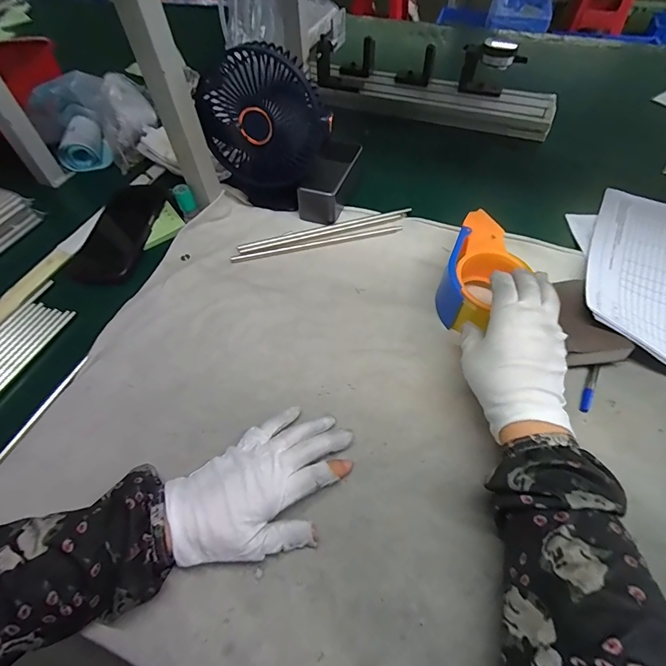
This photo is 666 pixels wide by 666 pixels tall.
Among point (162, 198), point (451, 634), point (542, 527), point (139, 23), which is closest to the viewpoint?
point (542, 527)

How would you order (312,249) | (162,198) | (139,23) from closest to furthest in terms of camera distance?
(139,23) < (312,249) < (162,198)

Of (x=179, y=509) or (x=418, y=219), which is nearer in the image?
(x=179, y=509)

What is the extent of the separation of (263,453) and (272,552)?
0.075 metres

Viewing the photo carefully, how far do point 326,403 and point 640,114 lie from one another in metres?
1.044

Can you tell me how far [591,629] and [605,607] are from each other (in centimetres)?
1.3

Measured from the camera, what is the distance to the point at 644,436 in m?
0.355

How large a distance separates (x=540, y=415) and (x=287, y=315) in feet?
0.908

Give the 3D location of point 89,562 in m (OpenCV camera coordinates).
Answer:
(-0.167, 0.158, 0.268)

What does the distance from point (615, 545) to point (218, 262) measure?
1.530 feet

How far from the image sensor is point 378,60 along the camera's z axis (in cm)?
93.9

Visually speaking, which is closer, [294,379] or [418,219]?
[294,379]

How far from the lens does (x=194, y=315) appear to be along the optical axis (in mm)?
462

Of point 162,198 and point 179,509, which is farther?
point 162,198

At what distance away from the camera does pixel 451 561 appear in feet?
0.982

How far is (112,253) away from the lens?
506 millimetres

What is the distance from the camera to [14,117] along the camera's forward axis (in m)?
0.579

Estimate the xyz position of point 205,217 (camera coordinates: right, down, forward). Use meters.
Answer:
(-0.173, -0.157, 0.529)

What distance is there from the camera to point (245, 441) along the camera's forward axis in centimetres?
34.7

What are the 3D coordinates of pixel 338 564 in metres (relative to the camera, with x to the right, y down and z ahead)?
(0.004, 0.180, 0.304)

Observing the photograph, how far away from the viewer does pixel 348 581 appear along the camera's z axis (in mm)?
297

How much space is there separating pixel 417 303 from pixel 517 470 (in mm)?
234

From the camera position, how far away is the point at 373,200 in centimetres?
74.7
